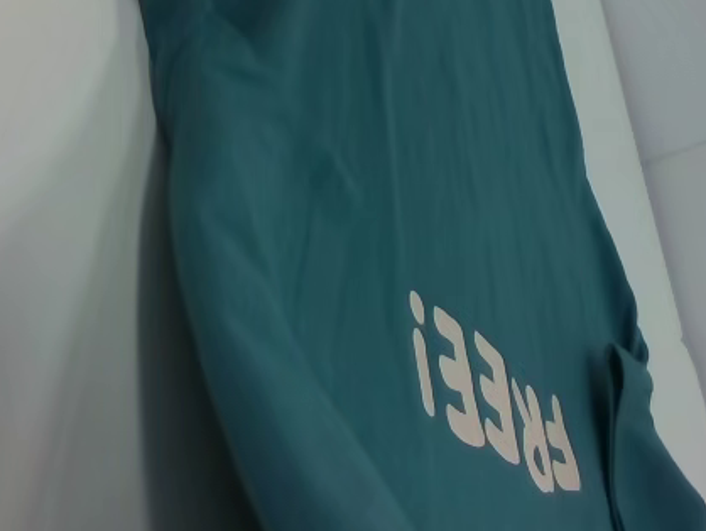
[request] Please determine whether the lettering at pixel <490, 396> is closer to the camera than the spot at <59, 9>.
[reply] no
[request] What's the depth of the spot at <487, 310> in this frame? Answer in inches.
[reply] 18.3in
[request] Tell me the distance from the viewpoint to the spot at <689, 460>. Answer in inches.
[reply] 30.4in
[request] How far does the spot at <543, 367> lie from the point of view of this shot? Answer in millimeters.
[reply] 515mm
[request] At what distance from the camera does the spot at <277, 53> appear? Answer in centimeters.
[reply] 34.6cm
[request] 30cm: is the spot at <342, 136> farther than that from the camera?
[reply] yes
